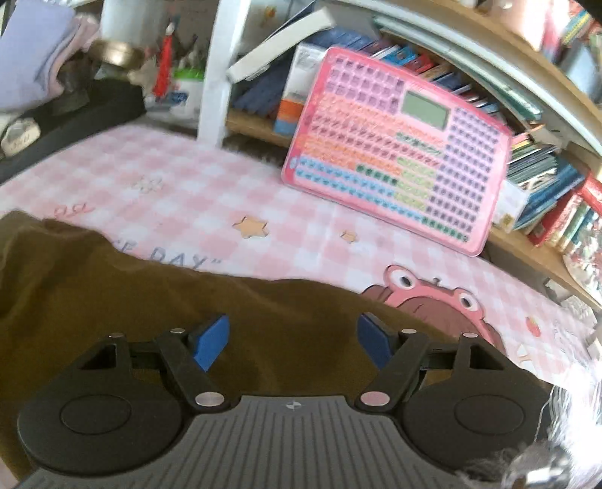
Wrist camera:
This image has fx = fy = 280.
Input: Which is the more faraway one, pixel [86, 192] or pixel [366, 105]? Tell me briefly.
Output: Pixel [366, 105] sits farther back.
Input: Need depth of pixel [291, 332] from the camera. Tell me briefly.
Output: It's 164 mm away.
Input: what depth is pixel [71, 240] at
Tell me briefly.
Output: That's 148 mm.
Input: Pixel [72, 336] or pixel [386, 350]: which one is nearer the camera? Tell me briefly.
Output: That's pixel [386, 350].
